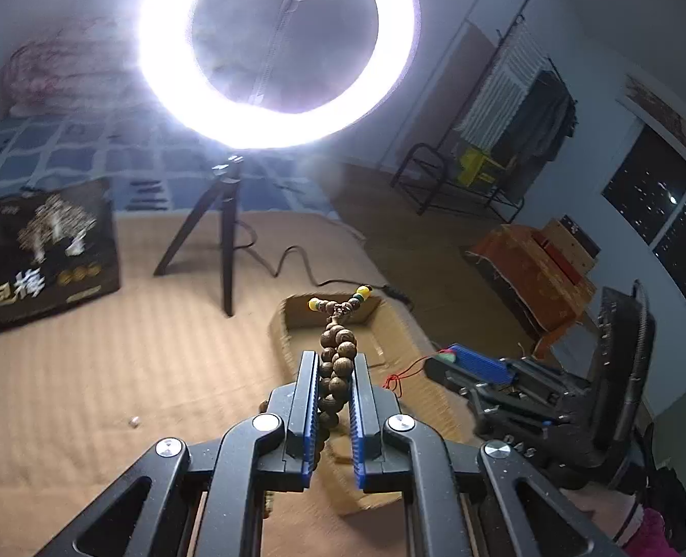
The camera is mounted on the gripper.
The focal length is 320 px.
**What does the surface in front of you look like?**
It is a flat, light brown surface.

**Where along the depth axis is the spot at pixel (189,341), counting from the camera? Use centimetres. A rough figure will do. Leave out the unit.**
34

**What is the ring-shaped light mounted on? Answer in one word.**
Tripod

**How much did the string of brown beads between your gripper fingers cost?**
I can't tell its price.

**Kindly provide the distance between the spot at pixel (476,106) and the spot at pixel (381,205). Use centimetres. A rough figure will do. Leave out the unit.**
88

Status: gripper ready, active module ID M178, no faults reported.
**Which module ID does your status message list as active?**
Module M178

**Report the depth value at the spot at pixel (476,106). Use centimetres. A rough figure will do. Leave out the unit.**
158

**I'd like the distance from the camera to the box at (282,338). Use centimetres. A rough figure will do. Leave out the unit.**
34

